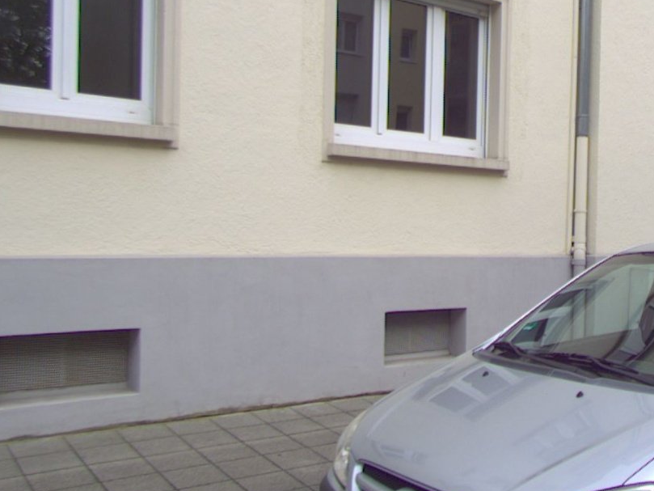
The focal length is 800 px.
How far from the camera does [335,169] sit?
6.32 metres

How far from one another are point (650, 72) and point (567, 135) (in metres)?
1.20

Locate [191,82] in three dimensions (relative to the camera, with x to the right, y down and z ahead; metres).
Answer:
(-0.89, -1.07, 5.77)

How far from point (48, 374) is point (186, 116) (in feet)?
5.95

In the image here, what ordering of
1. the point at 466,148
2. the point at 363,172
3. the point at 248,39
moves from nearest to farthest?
the point at 248,39 < the point at 363,172 < the point at 466,148

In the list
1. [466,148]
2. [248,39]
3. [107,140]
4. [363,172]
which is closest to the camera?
[107,140]

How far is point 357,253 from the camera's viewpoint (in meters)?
6.34

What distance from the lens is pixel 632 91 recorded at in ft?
24.8

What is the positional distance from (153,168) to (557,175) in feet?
12.2

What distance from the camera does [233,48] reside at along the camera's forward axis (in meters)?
5.90

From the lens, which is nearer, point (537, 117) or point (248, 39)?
point (248, 39)

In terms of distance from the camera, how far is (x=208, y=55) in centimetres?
582

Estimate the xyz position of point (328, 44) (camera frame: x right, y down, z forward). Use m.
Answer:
(0.03, -1.47, 6.21)

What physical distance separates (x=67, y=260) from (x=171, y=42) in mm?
1537

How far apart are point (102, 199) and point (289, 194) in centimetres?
129

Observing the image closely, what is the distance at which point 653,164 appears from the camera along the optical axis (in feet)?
25.4

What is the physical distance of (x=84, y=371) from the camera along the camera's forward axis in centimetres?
564

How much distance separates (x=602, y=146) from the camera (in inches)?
292

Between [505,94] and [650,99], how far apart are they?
1.80 m

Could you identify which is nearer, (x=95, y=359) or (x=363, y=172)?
(x=95, y=359)

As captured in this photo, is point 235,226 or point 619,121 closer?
point 235,226

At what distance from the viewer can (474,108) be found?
286 inches

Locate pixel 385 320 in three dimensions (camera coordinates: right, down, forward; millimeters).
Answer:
(471, 572, 6419)
